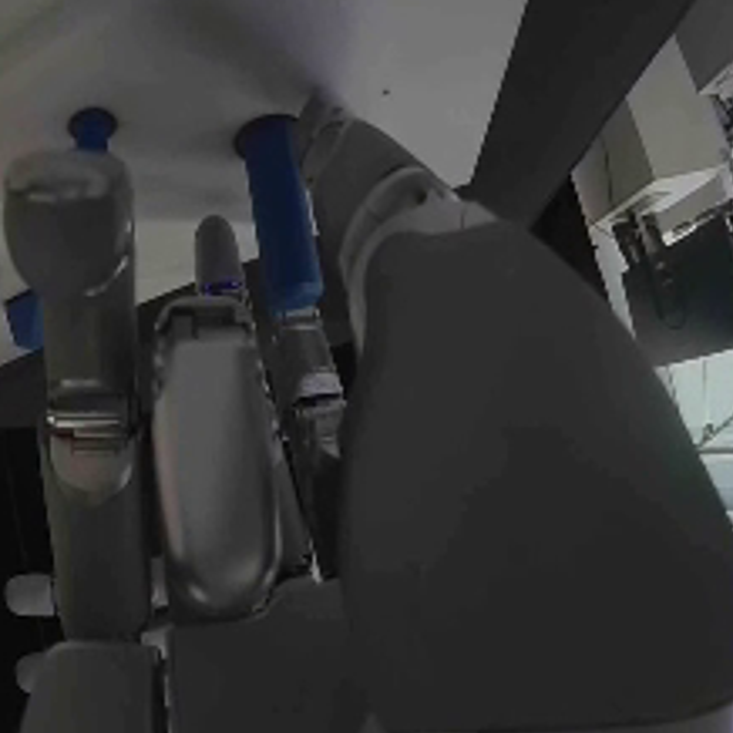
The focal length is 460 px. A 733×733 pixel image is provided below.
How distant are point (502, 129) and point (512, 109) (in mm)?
15

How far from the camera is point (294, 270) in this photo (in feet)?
0.38

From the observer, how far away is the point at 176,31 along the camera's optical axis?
3.17 inches

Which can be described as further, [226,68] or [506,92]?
[506,92]

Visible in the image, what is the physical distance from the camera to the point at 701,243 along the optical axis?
1261 millimetres

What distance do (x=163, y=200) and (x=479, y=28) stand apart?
11.2cm

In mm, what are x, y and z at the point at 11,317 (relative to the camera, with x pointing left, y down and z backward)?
(136, -12, -143)

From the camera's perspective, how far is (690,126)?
1.19 m

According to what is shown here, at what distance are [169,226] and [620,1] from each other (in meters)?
0.18

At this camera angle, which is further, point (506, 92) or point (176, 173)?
point (506, 92)

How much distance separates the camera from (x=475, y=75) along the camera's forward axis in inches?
5.62

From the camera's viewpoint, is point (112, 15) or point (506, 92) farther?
point (506, 92)

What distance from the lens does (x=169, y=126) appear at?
0.11 metres

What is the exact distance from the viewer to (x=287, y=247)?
0.12 m

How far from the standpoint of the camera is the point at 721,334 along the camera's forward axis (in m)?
1.23

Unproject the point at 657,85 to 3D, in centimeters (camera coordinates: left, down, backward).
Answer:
(-95.8, -72.7, -117.6)

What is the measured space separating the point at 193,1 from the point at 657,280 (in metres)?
1.79

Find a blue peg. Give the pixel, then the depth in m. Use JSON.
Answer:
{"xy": [270, 213], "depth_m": 0.116}
